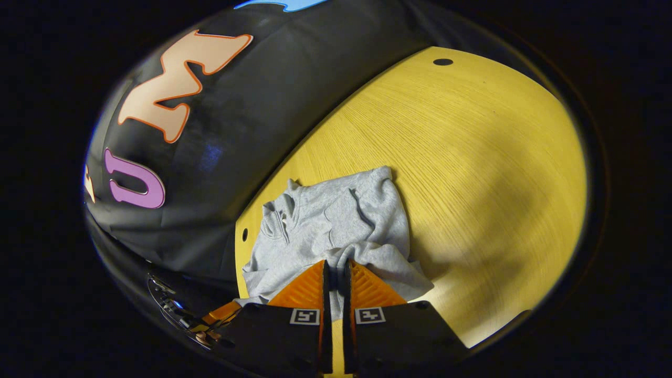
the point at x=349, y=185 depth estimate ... 25.8 cm.
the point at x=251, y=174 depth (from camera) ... 45.3 cm.
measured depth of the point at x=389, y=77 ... 32.5 cm.
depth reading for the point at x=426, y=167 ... 20.3 cm.
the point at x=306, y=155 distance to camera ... 42.5 cm.
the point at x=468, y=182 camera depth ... 15.6 cm.
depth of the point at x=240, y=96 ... 26.6 cm.
